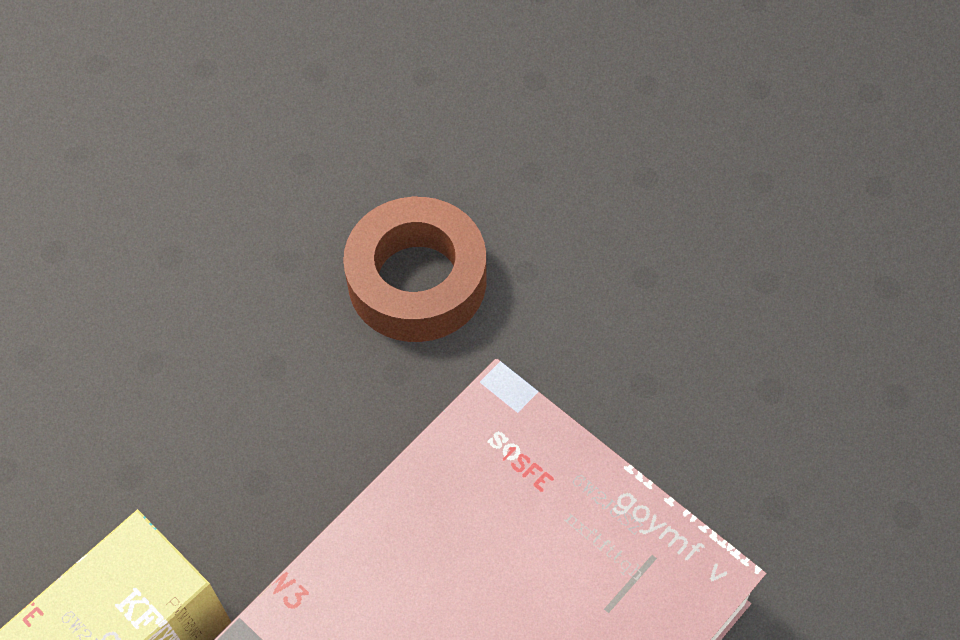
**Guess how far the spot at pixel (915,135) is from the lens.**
61.4 cm.

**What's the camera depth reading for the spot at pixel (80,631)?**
47.1 cm.

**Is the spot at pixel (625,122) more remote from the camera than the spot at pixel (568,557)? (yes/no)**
Yes.

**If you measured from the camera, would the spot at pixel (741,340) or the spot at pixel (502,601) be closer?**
The spot at pixel (502,601).

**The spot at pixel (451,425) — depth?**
51.6 cm.

